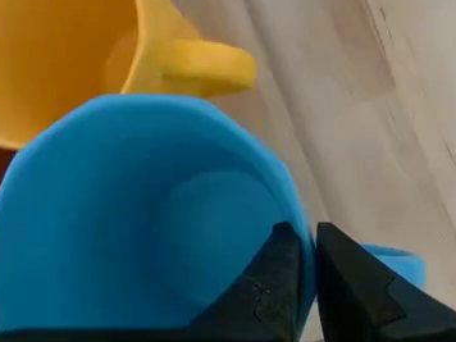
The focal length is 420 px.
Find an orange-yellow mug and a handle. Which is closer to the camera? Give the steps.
Orange-yellow mug: at (65, 31), depth: about 19.4 cm
Handle: at (214, 63), depth: about 15.2 cm
Compare the depths: 15.2 < 19.4
Answer: handle
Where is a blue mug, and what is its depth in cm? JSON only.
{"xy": [146, 195], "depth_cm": 15.3}
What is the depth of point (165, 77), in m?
0.155
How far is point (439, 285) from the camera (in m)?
0.254
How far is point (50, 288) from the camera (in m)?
0.120
